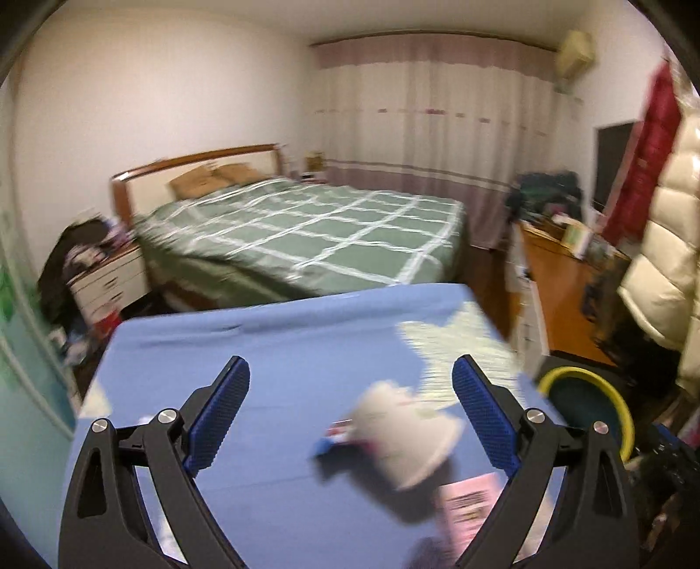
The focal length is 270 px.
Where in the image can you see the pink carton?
(468, 507)

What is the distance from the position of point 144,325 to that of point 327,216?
1.322m

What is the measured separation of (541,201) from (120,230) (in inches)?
125.85

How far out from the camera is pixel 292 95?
265.0cm

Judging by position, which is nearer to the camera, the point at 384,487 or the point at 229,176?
the point at 384,487

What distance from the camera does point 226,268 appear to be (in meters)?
1.058

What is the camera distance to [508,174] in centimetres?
227.5

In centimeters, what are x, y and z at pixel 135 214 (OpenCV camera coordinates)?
(-165.7, -57.7, 156.8)

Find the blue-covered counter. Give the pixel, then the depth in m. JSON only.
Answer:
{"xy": [262, 350], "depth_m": 0.350}

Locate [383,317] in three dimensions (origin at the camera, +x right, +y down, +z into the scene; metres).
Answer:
(0.056, 0.045, 0.414)

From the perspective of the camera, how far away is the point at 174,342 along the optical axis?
343mm

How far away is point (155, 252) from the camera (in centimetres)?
136.1

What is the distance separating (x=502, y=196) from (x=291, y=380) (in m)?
2.893

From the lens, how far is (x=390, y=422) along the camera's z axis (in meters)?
0.197

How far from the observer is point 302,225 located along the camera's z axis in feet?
4.700

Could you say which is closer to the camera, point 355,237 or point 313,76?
point 355,237

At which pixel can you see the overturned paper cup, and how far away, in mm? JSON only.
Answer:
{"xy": [406, 437], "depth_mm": 187}

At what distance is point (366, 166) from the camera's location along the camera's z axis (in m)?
3.012

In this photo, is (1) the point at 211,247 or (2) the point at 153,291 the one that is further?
(2) the point at 153,291

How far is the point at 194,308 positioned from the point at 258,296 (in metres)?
0.621
